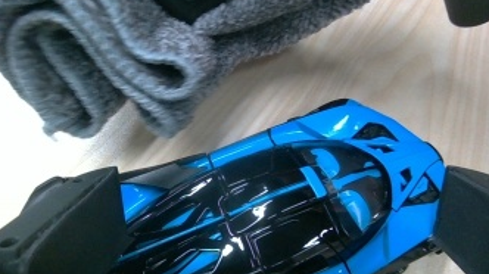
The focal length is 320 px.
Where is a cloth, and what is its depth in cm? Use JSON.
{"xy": [90, 47], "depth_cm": 10.4}
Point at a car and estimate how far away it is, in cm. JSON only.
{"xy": [276, 221], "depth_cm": 9.6}
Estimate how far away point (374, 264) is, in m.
0.097
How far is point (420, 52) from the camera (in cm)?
19.0
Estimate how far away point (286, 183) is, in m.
0.102
